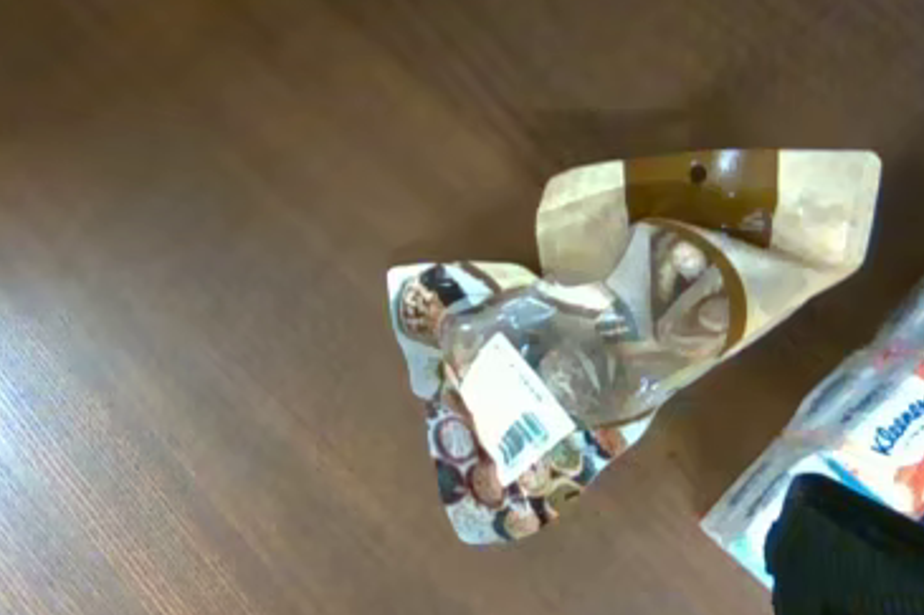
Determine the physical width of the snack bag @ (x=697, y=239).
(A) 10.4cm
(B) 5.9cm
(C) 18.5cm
A
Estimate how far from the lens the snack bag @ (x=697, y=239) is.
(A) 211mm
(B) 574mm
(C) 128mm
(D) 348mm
D
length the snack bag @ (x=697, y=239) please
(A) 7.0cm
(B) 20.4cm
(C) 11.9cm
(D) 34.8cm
B
